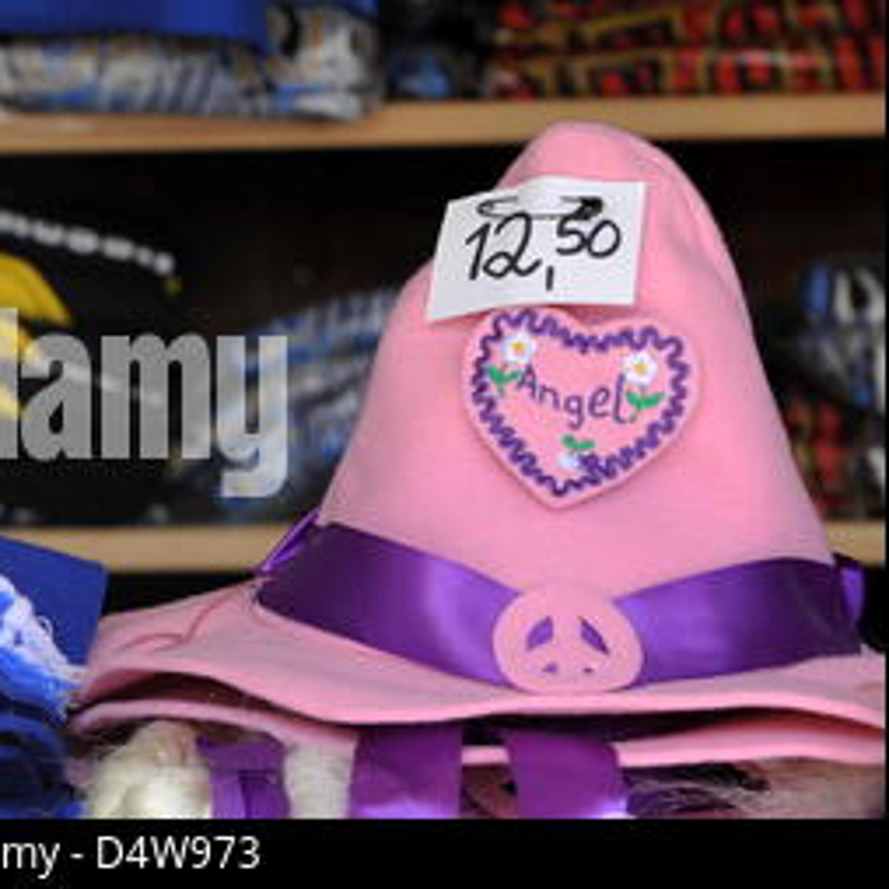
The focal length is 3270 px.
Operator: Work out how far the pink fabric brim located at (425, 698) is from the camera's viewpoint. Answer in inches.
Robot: 50.6 in
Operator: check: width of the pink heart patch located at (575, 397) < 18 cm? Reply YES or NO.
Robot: YES
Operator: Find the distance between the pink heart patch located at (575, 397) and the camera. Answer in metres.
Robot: 1.366 m
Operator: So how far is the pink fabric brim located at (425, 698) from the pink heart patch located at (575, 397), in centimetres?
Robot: 16.0 cm
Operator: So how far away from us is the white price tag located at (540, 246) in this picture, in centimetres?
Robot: 139.6 cm
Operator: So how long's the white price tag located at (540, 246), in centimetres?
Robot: 9.0 cm
